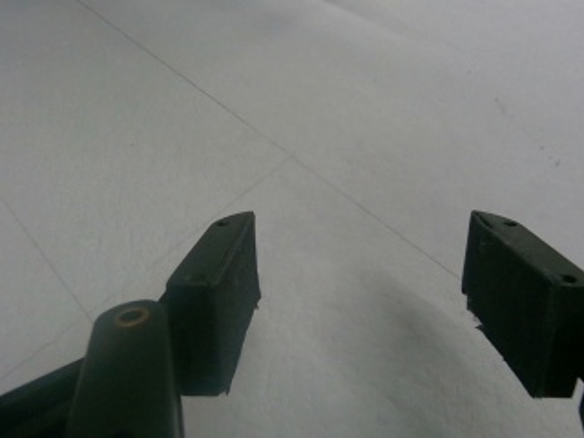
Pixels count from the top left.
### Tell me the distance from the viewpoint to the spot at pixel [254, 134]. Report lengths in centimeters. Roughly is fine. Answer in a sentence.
The spot at pixel [254, 134] has a depth from the camera of 17 cm.

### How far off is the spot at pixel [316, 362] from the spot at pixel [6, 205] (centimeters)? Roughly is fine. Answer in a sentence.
Taking depth into account, the spot at pixel [6, 205] and the spot at pixel [316, 362] are 14 cm apart.

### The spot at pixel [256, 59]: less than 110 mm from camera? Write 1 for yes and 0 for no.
0

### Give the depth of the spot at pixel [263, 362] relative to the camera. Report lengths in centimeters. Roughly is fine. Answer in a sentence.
The spot at pixel [263, 362] has a depth from the camera of 12 cm.

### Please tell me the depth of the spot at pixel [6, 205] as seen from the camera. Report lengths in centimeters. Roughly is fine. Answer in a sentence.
The camera sees the spot at pixel [6, 205] at a depth of 16 cm.

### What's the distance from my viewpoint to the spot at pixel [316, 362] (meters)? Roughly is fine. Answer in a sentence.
The spot at pixel [316, 362] is at a depth of 0.12 m.

